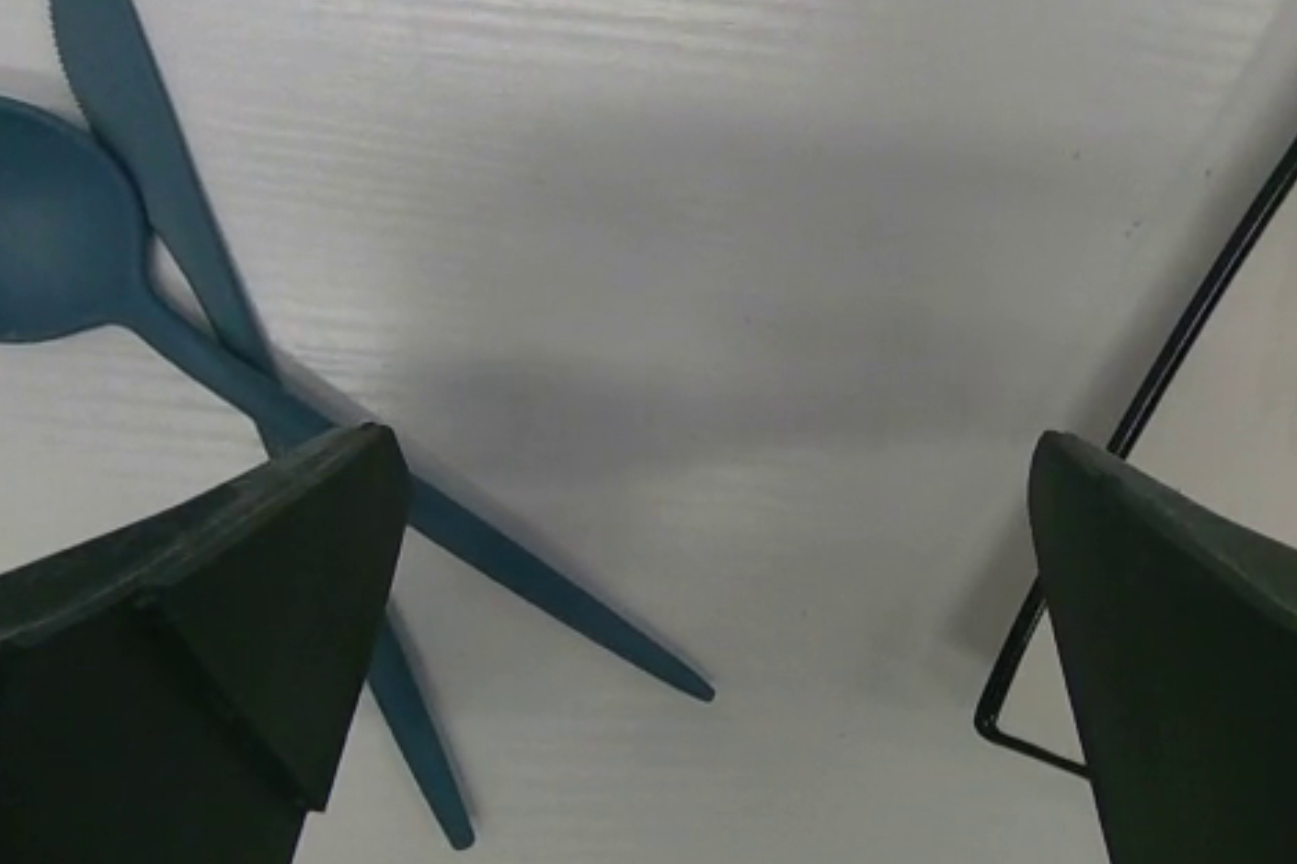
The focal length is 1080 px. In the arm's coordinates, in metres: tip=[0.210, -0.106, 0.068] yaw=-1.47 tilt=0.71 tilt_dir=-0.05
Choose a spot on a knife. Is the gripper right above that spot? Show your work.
Knife: pixel (106, 53)
Where the gripper would land: (685, 353)
Error right in the image ≈ -0.099 m
Error up in the image ≈ 0.055 m
Image right, in the arm's axes = (cos(yaw), sin(yaw)) = (cos(-1.47), sin(-1.47)) = (0.101, -0.995)
Image up, in the arm's axes = (-sin(yaw), cos(yaw)) = (0.995, 0.101)
Move = error right * image right + error up * image up = -0.099 * (0.101, -0.995) + 0.055 * (0.995, 0.101) = (0.045, 0.104) m
Goal = tip + move = (0.210, -0.106) + (0.045, 0.104) = (0.255, -0.002) m
Length of the move = sqrt(0.045^2 + 0.104^2) = 0.113 m
Lined up (within 0.02 m)? 0.113 >= 0.02, so no
